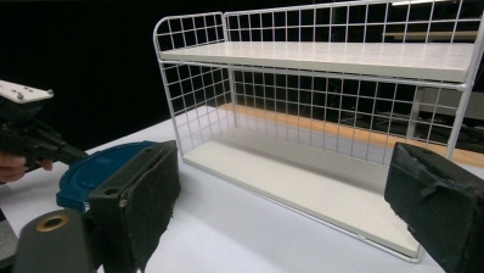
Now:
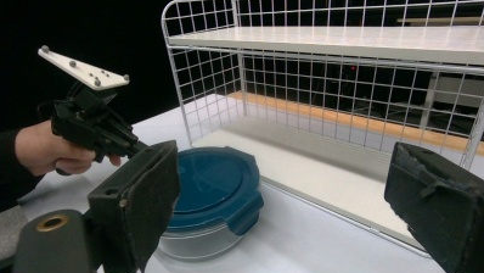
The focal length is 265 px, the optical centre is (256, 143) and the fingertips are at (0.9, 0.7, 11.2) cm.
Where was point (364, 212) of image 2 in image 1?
[351, 220]
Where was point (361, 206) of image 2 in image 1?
[349, 214]
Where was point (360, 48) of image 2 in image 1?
[343, 64]
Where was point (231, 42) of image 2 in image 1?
[221, 57]
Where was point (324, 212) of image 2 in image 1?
[312, 221]
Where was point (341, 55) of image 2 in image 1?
[326, 71]
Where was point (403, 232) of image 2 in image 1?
[390, 238]
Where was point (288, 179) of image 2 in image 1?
[277, 189]
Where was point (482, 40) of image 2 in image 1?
[451, 58]
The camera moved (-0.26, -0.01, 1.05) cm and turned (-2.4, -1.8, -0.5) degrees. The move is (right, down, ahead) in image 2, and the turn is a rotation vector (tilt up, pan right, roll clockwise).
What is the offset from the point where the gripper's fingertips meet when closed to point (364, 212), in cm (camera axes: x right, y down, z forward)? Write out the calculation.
In image 1: (351, 220)
Lens distortion: small
With the camera's turn undone = (351, 220) rotated by (2.4, 1.8, 0.5) degrees = (359, 210)
Disparity in x = 359 - 364 = -5 px, too small to triangulate
Depth ≈ 30.7 cm
Right of the camera = (x - centre x) × depth / focal length = (364 - 256) × 30.7 / 265 = 12.5 cm
Down from the camera = (y - centre y) × depth / focal length = (212 - 143) × 30.7 / 265 = 8.0 cm
From the fingertips = (right, down, depth) - fingertips = (12.5, 8.0, 30.7) - (0.9, 0.7, 11.2) = (11.6, 7.3, 19.5) cm
Between the fingers? no
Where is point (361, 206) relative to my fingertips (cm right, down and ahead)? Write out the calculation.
In image 1: (349, 214)
Lens distortion: small
With the camera's turn undone = (349, 214) rotated by (2.4, 1.8, 0.5) degrees = (357, 204)
Disparity in x = 357 - 361 = -4 px, too small to triangulate
Depth ≈ 31.5 cm
Right of the camera = (x - centre x) × depth / focal length = (361 - 256) × 31.5 / 265 = 12.5 cm
Down from the camera = (y - centre y) × depth / focal length = (206 - 143) × 31.5 / 265 = 7.5 cm
From the fingertips = (right, down, depth) - fingertips = (12.5, 7.5, 31.5) - (0.9, 0.7, 11.2) = (11.6, 6.8, 20.3) cm
Between the fingers? no
